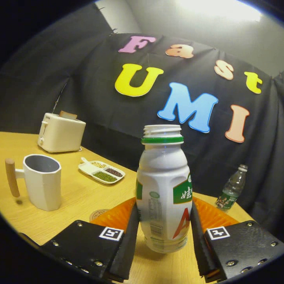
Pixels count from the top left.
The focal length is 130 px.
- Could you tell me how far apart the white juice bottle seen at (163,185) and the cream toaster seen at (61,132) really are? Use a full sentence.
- The segment joining the white juice bottle seen at (163,185) and the cream toaster seen at (61,132) has a length of 0.515 meters.
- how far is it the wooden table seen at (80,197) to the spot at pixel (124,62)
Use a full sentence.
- In the real scene, the wooden table seen at (80,197) and the spot at pixel (124,62) are separated by 0.926 meters, point to point.
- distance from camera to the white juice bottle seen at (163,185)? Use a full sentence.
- The range from the camera to the white juice bottle seen at (163,185) is 0.093 meters.
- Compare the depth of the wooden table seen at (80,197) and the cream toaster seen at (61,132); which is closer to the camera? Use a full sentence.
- When the wooden table seen at (80,197) and the cream toaster seen at (61,132) are compared by distance to the camera, the closer is the wooden table.
